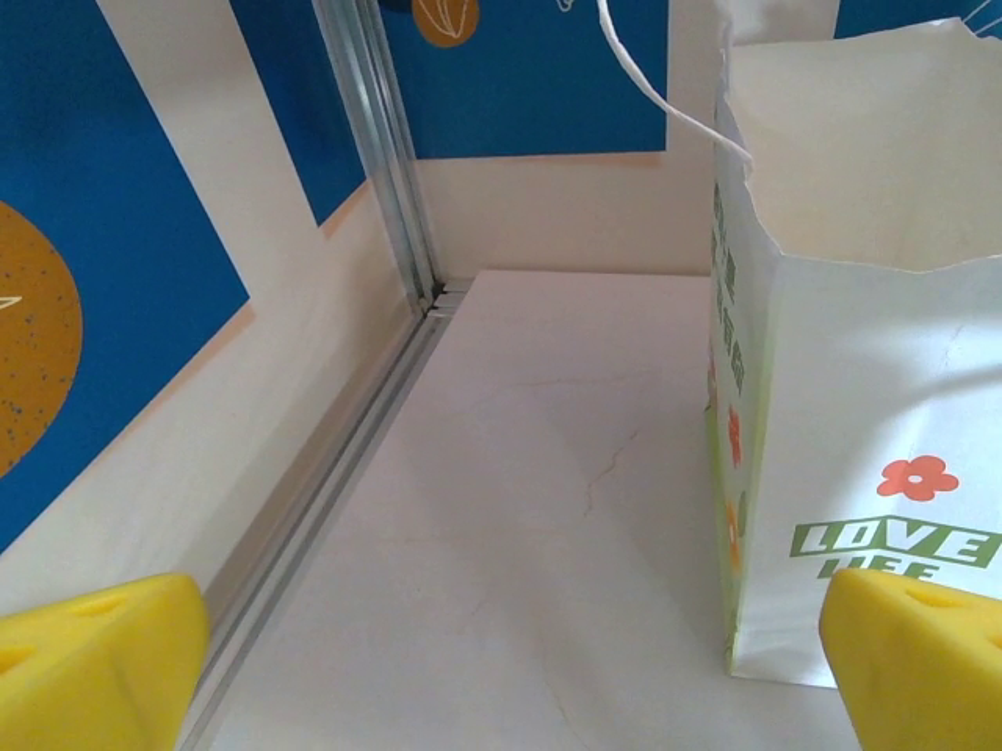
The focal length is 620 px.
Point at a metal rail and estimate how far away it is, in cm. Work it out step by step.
Position in the image: (376, 172)
Edges: (361, 160), (411, 145)
Size in the image = sqrt((411 - 361)^2 + (160 - 145)^2) = 52 px
Real size: about 5.4 cm
Depth = focal length * real size / size in the image = 620 * 5.4 / 52 = 64.4 cm
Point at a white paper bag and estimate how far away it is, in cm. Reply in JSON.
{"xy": [854, 391], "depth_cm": 19.8}
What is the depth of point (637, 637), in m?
0.358
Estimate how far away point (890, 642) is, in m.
0.078
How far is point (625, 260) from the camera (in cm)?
64.5
